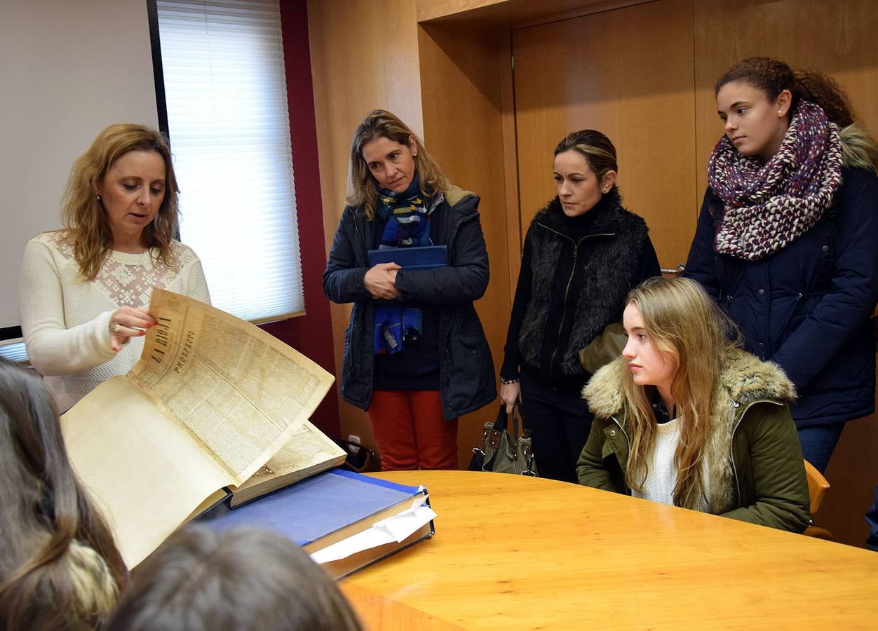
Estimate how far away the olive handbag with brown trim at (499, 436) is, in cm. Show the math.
Edge pixels: (502, 404), (502, 473)
True size ≈ 22.0 cm
Size in the image = 473 − 404 = 69 px
Focal length ≈ 830 px
Depth = focal length × true size / size in the image = 830 × 22.0 / 69 = 264.6 cm
